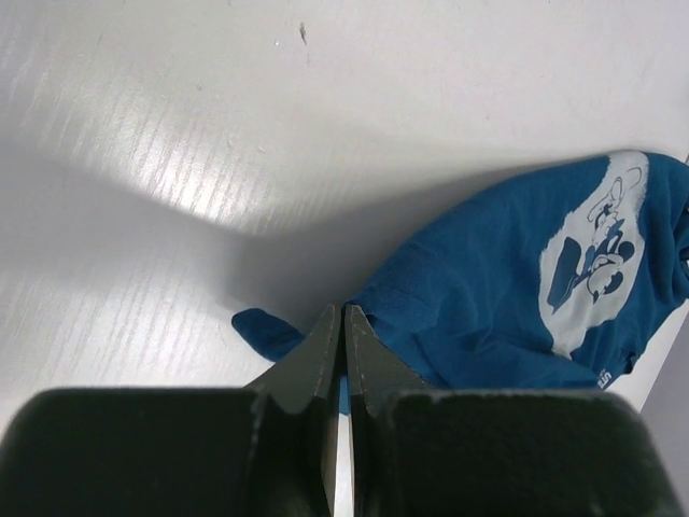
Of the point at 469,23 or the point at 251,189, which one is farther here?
the point at 469,23

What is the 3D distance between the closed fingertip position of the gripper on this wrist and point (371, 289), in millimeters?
65

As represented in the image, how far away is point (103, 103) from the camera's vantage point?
0.475ft

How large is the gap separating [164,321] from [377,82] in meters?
0.15

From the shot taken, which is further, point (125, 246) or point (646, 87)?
point (646, 87)

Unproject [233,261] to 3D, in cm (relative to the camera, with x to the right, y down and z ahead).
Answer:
(-5.2, -0.2, 19.0)

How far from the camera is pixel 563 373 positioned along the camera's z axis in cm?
33.7

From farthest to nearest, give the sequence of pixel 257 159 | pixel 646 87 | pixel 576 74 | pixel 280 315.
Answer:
pixel 646 87 → pixel 576 74 → pixel 280 315 → pixel 257 159

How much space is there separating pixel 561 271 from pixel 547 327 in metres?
0.05

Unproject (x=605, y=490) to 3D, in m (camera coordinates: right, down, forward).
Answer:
(0.018, 0.016, 0.029)

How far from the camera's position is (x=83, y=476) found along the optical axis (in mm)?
30

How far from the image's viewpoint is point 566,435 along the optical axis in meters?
0.03

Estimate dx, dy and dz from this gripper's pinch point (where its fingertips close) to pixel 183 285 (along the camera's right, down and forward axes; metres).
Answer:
(-0.068, -0.008, 0.031)

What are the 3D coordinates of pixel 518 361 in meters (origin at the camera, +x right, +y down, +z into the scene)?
(0.123, 0.069, 0.301)

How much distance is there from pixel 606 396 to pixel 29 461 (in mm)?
44

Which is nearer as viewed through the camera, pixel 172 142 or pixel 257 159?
pixel 172 142

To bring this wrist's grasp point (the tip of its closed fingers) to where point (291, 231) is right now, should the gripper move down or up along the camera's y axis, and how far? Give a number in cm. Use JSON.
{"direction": "up", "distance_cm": 3.4}

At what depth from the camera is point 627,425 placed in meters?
0.03

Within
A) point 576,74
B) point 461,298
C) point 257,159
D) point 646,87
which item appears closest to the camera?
point 257,159

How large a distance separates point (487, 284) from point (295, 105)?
172mm

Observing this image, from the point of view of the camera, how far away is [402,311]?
21.9 cm

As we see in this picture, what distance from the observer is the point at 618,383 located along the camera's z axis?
58.7 centimetres

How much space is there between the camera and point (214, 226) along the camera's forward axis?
0.594ft

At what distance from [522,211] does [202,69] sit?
8.66 inches

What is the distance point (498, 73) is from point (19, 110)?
9.62 inches

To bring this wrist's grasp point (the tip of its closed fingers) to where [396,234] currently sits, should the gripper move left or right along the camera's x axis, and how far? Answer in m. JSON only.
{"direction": "right", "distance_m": 0.030}

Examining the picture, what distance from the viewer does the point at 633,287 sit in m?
0.41
